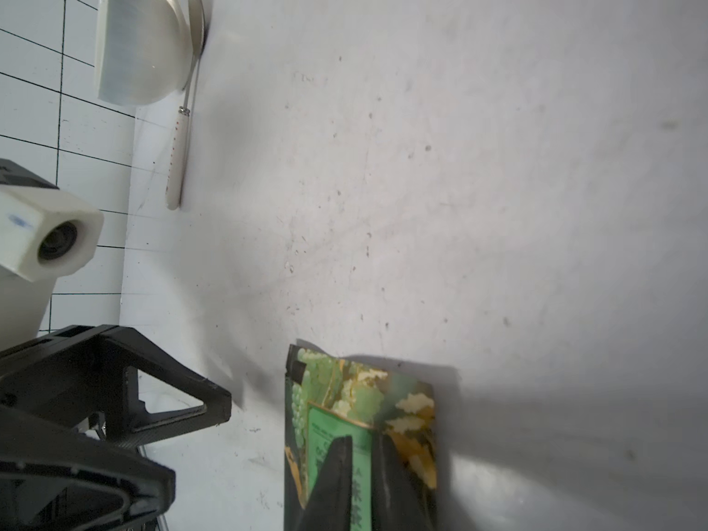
To line up with the gripper, the spoon near x=178, y=157 must be moved to the right in this image.
Horizontal move in the image needed to bring the dark square sachet near x=362, y=397 to the spoon near x=178, y=157: left.
The depth of the dark square sachet near x=362, y=397 relative to the spoon near x=178, y=157, from the camera's perspective: closer.
best vertical move in the frame to get closer to the spoon near x=178, y=157: up
Vertical direction in the photo, the spoon near x=178, y=157 to the dark square sachet near x=362, y=397: down.
